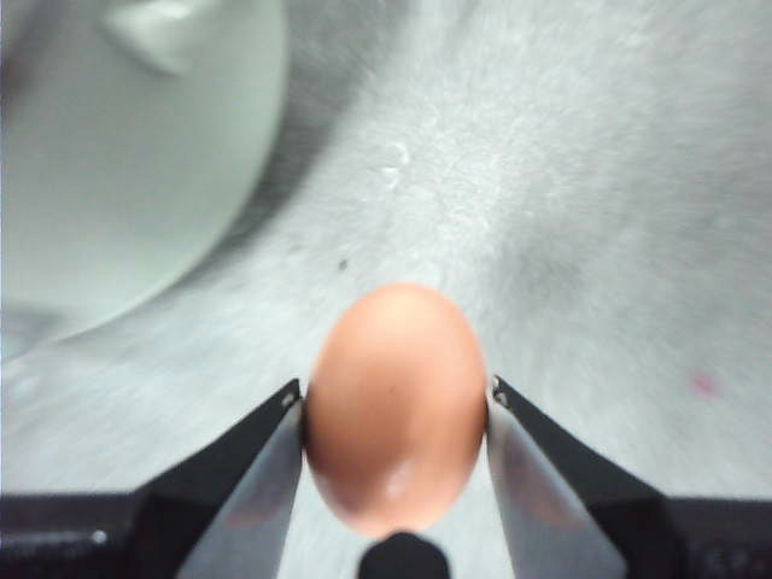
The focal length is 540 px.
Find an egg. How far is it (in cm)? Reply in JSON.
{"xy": [395, 401], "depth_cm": 10.8}
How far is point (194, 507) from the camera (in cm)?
7.2
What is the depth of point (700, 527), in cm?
5.6
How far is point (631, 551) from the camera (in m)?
0.068
